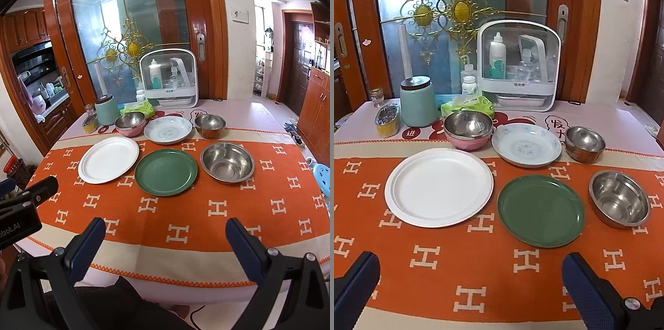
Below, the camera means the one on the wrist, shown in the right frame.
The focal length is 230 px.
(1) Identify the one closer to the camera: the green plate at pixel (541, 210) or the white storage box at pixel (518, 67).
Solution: green plate
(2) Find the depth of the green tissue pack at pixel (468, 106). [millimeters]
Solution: 622
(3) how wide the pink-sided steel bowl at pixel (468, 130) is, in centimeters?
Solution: 12.1
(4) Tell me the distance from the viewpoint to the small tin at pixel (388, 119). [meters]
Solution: 0.623
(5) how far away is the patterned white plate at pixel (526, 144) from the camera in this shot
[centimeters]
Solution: 58.0
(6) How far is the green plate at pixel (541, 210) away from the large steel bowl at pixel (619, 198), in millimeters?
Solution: 200
